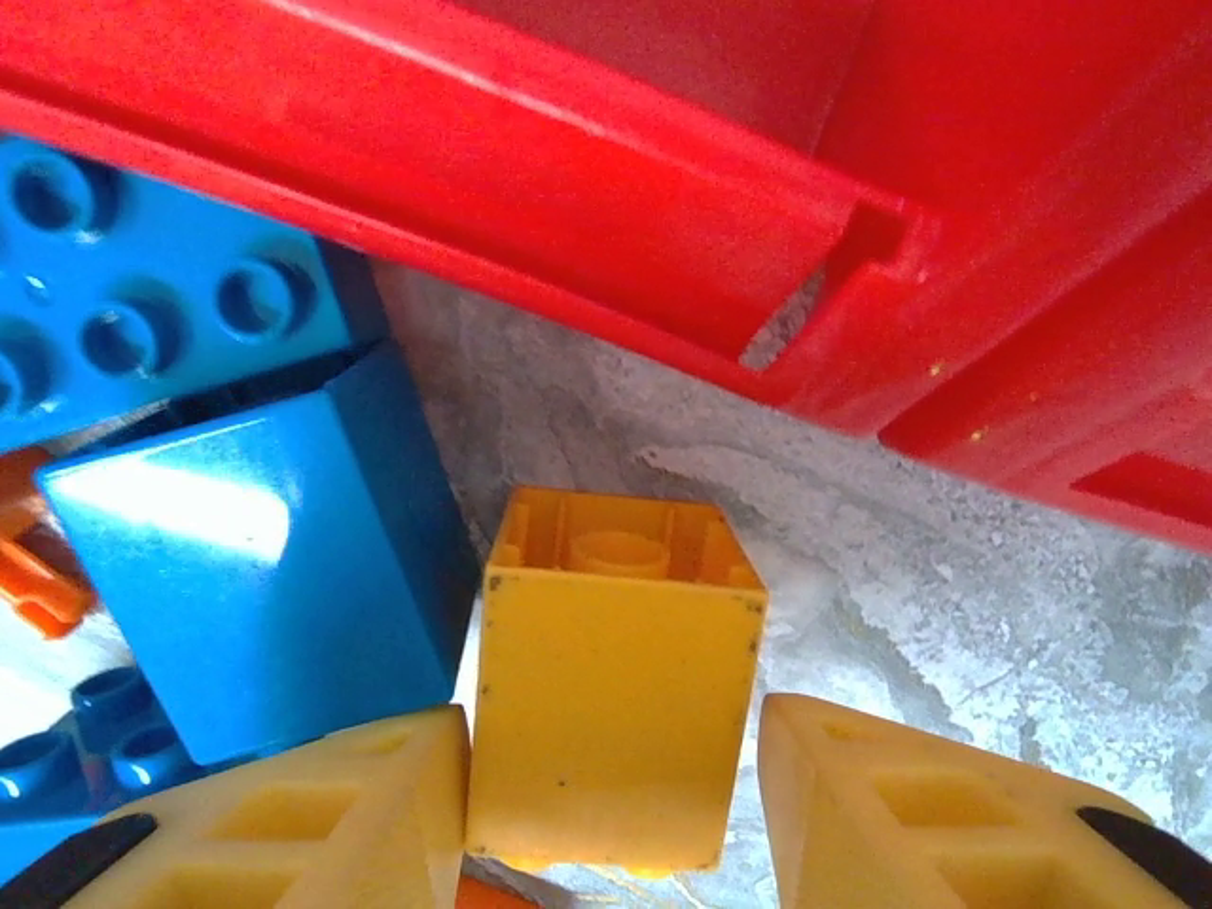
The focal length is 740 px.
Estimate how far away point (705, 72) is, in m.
0.094
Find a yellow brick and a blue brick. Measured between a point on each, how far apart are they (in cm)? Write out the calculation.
Yellow brick: pixel (625, 605), depth: about 8.3 cm
Blue brick: pixel (148, 292), depth: about 8.3 cm
Difference in the image plane: about 6.4 cm
Depth difference = 8.3 - 8.3 = 0.0 cm
Straight-line distance = sqrt(difference in the image plane^2 + depth difference^2) = sqrt(6.4^2 + 0.0^2) = 6.4 cm
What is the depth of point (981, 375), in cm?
6.4
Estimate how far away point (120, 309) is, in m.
0.081
